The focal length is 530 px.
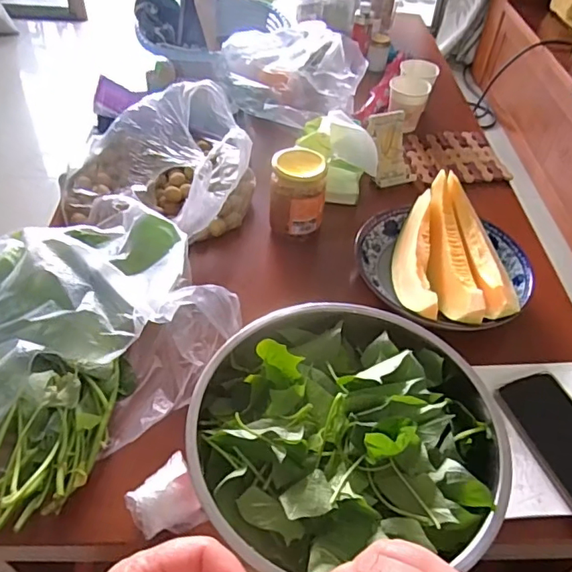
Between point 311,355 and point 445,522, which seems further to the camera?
point 311,355

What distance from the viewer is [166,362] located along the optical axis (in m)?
0.58

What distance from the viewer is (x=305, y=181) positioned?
66.3cm

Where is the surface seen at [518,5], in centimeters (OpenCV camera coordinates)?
(77.4, -93.4, 174.7)

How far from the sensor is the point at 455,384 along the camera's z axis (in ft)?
1.69

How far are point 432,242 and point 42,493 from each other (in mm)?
506

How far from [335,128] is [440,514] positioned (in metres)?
0.55

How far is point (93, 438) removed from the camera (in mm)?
505

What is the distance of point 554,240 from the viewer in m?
1.43

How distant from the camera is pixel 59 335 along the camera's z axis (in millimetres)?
461

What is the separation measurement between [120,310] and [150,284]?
0.05 meters

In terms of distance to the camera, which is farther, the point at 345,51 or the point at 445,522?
the point at 345,51

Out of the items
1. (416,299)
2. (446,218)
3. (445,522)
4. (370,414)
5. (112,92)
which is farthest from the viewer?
(112,92)

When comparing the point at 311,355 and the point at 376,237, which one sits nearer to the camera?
the point at 311,355

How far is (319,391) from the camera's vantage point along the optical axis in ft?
1.54

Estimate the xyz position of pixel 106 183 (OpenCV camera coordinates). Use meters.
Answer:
(-0.258, -0.147, 0.758)

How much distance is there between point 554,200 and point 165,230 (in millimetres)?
1264

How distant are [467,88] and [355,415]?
6.521ft

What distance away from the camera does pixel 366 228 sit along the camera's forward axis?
69.9cm

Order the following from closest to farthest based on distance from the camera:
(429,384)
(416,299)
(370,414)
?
(370,414)
(429,384)
(416,299)

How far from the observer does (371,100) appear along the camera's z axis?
3.168 feet

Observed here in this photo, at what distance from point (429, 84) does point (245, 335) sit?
62.3 centimetres

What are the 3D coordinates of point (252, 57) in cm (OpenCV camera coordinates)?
(-5.8, -40.0, 92.1)
